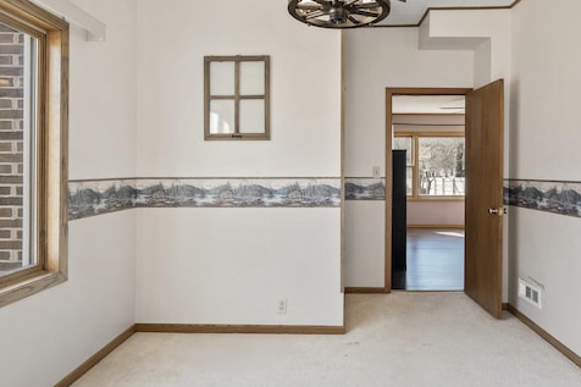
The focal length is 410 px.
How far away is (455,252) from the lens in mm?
6214

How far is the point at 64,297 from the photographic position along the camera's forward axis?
101 inches

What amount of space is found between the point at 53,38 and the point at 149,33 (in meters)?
0.96

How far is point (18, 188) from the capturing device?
2.41 m

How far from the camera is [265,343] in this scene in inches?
124

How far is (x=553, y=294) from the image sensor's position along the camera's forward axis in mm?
2954

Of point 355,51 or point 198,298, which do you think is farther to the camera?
point 355,51

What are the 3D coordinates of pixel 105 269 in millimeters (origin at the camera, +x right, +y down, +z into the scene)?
(-1263, 516, 2997)

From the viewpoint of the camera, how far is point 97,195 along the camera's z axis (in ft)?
9.42

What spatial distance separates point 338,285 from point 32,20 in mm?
2610

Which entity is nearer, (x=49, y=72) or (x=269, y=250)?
(x=49, y=72)

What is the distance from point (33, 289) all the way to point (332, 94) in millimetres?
2302

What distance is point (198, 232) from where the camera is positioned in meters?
3.38

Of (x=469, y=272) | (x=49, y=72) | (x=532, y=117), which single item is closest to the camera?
(x=49, y=72)

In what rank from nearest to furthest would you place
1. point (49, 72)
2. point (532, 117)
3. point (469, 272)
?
point (49, 72)
point (532, 117)
point (469, 272)

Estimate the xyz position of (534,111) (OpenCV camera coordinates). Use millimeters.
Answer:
(1995, -669, 3217)

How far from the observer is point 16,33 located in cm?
231

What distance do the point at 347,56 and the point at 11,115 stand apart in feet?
9.76

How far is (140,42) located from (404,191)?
354 centimetres

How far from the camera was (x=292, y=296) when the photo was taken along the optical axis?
3324mm

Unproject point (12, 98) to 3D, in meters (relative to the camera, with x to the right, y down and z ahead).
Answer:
(-1.49, -0.52, 2.35)

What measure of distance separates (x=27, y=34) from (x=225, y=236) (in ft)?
5.97
